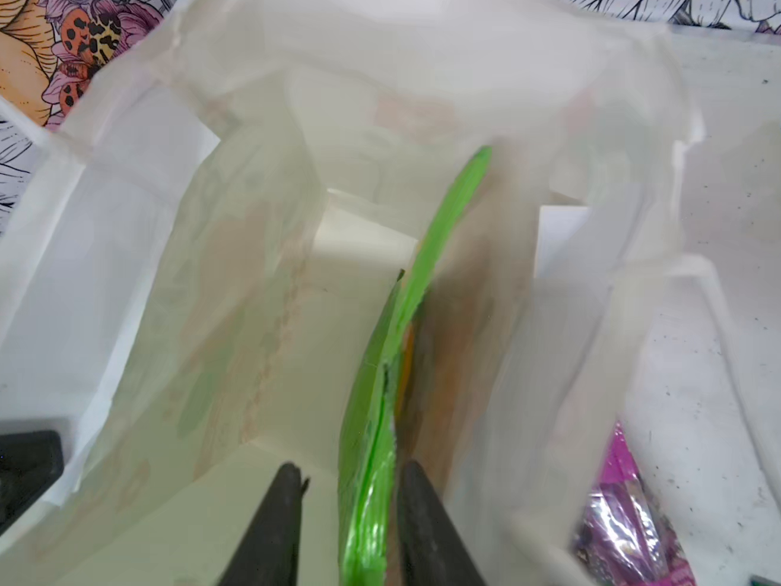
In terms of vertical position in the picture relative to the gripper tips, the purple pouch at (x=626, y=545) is further down.
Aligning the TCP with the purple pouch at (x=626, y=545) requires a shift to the right.
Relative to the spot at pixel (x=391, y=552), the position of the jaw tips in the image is higher.
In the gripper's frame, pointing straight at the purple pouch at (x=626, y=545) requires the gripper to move down.
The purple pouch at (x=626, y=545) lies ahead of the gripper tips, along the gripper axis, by 74mm.
